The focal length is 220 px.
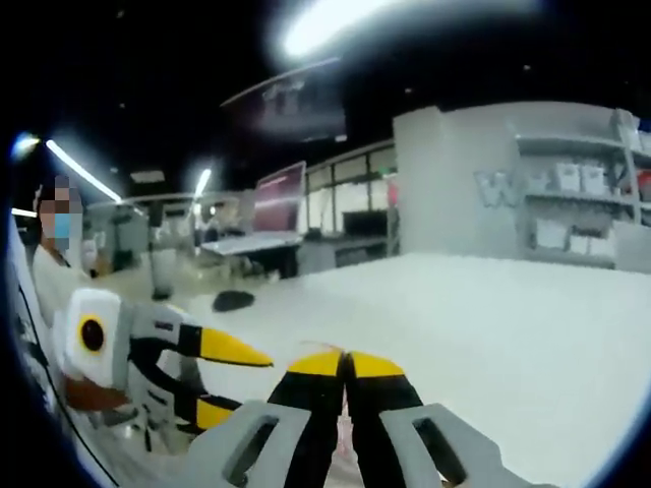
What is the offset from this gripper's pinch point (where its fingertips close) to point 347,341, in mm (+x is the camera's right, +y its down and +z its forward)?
(0, 78, 175)

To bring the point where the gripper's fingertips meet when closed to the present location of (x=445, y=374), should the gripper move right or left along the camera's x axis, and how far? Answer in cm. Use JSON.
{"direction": "right", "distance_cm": 11.1}

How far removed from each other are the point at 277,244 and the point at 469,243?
100.80 inches

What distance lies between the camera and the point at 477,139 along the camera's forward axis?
210.6cm

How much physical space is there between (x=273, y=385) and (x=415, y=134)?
3244 millimetres

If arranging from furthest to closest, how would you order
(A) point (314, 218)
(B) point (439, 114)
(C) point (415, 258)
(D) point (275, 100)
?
1. (A) point (314, 218)
2. (B) point (439, 114)
3. (C) point (415, 258)
4. (D) point (275, 100)

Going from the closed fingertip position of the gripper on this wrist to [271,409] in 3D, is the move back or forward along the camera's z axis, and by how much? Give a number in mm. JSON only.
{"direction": "back", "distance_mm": 73}

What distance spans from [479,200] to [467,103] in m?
1.390

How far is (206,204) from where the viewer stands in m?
3.976

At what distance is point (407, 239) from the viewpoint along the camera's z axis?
2890mm

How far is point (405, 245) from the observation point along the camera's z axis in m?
2.911

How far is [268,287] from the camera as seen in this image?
0.596m

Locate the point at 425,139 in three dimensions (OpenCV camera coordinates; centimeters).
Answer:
(119.4, -156.9, 254.3)

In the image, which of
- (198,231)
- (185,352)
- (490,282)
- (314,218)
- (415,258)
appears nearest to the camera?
(185,352)

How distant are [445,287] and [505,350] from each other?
33.5 centimetres

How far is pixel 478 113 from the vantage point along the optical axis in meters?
1.987

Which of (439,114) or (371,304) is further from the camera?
(439,114)

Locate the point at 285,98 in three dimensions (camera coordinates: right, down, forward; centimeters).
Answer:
(-19.4, -54.6, 60.1)

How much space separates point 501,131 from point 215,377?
3.253 m

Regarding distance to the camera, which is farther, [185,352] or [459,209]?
[459,209]

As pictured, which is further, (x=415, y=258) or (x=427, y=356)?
(x=415, y=258)

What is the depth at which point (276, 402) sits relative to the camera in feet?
0.199

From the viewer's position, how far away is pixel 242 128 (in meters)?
0.685

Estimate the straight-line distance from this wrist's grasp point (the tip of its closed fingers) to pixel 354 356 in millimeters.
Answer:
28

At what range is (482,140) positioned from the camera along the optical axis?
206.5 centimetres

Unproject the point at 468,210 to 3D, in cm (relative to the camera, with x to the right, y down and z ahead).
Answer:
(163.6, -52.4, 236.5)

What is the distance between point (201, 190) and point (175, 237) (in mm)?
1270
